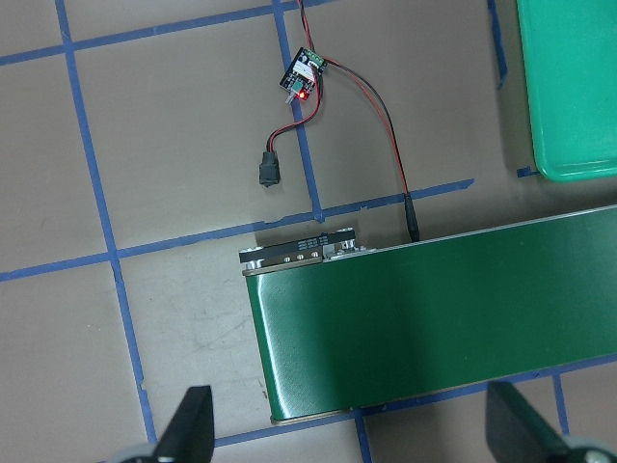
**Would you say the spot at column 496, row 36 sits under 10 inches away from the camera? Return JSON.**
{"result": false}

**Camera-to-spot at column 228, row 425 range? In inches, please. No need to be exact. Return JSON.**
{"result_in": 21}

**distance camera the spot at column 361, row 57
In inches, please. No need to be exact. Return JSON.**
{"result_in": 20}

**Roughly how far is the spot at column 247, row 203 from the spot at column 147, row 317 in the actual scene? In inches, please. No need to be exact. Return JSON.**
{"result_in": 7}

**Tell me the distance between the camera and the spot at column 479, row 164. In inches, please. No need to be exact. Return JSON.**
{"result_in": 20}

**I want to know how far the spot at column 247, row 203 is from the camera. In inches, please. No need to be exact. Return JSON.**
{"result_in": 20}

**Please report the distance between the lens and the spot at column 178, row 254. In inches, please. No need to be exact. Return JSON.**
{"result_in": 20}

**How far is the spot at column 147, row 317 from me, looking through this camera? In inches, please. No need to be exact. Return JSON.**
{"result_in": 20}

